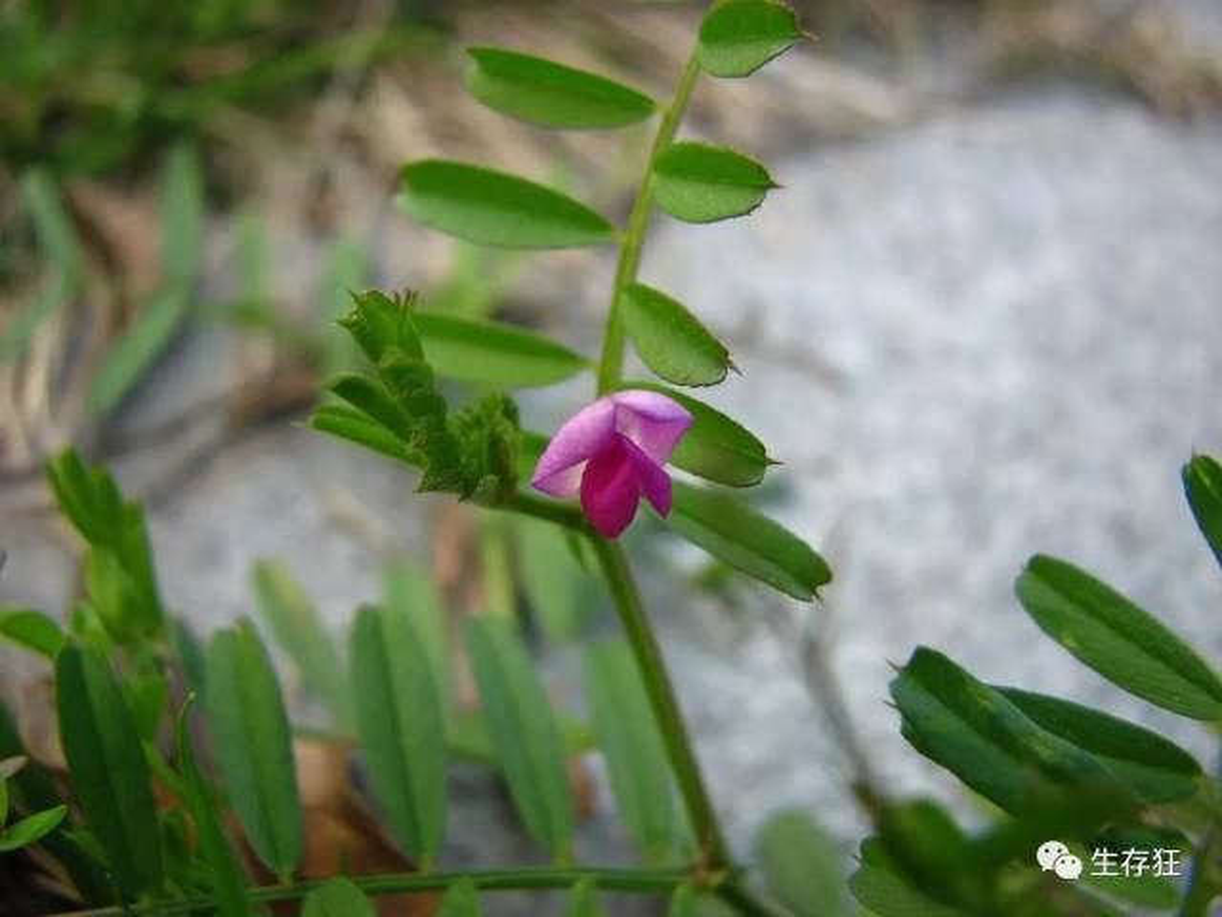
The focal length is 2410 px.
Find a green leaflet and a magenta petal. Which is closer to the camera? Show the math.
Green leaflet: pixel (254, 746), depth ≈ 21.6 cm
Magenta petal: pixel (611, 490), depth ≈ 19.2 cm
Depths: 19.2 < 21.6
Answer: magenta petal
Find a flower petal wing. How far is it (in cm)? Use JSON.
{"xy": [575, 449], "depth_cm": 19.0}
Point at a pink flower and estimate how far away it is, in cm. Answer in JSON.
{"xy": [615, 457], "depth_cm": 19.3}
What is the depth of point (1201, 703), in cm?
19.3
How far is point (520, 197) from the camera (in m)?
0.226
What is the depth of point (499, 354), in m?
0.232
